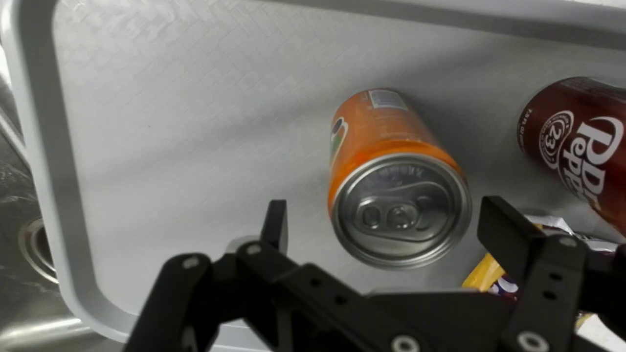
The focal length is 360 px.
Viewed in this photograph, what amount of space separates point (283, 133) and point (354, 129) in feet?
0.270

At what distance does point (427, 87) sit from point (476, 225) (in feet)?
0.359

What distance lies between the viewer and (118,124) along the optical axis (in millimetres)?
243

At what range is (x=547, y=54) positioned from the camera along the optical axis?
20.6 cm

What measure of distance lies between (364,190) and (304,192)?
12.1cm

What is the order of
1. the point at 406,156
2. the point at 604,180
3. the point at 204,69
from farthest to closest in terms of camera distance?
the point at 204,69, the point at 604,180, the point at 406,156

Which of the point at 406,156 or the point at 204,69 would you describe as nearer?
the point at 406,156

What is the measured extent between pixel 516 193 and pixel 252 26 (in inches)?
8.10

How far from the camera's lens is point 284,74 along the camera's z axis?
222 millimetres

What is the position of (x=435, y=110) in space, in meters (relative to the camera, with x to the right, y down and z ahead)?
(0.075, -0.042, 0.225)

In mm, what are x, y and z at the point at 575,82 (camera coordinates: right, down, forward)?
(148, -54, 205)

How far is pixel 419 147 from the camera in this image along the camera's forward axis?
0.443 ft

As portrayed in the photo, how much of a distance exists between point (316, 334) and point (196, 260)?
0.045m

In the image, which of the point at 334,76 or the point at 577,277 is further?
the point at 334,76

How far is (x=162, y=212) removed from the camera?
0.272 meters

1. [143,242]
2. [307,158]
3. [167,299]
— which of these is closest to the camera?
[167,299]

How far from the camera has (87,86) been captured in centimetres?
23.2

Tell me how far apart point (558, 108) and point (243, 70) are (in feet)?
0.594

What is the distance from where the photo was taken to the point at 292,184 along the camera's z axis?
0.836 feet

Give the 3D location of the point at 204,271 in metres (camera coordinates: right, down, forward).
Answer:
(-0.032, 0.028, 0.104)

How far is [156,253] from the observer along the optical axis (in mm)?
290

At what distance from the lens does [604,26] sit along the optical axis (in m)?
0.198

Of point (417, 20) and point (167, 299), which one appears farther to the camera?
point (417, 20)
